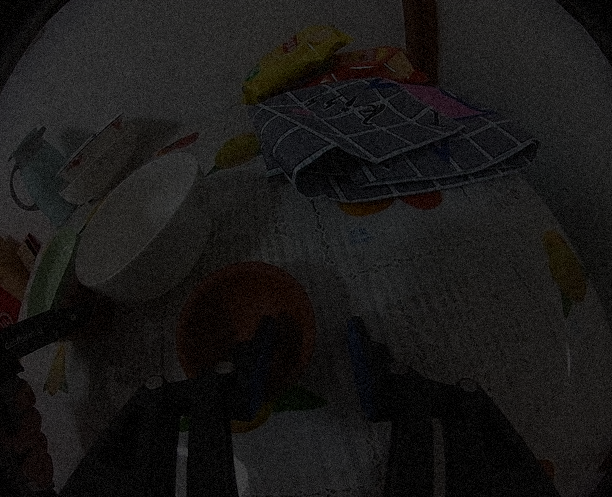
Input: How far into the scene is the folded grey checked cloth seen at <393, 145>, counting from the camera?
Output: 161 mm
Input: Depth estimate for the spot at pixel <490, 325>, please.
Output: 99 mm
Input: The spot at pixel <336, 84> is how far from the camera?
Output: 224 mm
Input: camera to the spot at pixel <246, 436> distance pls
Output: 92 mm
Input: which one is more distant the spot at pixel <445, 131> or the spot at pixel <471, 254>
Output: The spot at pixel <445, 131>
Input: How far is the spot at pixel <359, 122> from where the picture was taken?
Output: 195 mm
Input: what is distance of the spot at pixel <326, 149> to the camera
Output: 128 mm
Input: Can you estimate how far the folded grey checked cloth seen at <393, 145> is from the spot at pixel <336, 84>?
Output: 129 mm
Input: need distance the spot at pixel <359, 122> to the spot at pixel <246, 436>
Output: 249 mm
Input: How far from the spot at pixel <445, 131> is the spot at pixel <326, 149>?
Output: 124 mm
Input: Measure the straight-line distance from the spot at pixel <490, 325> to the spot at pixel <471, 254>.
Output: 49 mm
